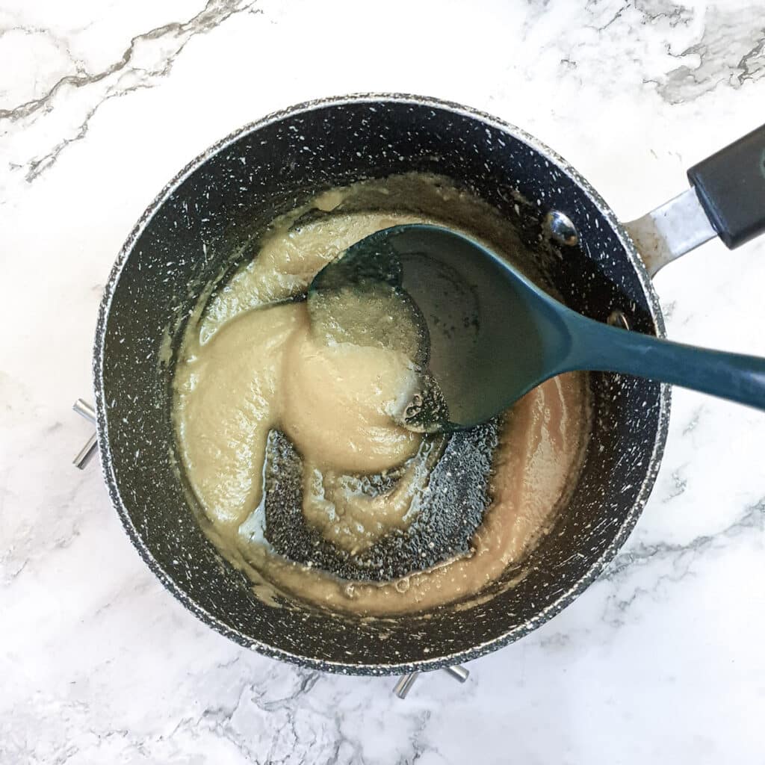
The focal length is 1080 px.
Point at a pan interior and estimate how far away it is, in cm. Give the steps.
Position in the image: (220, 245)
Edge pixels: (243, 134), (500, 644)
Span in the image = sqrt((500 - 243)**2 + (644 - 134)**2) = 571 px
Actual span ~ 16.6 cm
Distance = focal length * actual span / span in the image = 1080 * 16.6 / 571 = 31.4 cm
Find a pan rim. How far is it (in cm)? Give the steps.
Position in the image: (377, 666)
Edge pixels: (281, 110), (465, 657)
Span in the image = sqrt((465 - 281)**2 + (657 - 110)**2) = 577 px
Actual span ~ 15.7 cm
Distance = focal length * actual span / span in the image = 1080 * 15.7 / 577 = 29.4 cm
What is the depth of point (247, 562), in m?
0.335
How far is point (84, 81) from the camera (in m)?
0.346
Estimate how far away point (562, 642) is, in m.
0.340
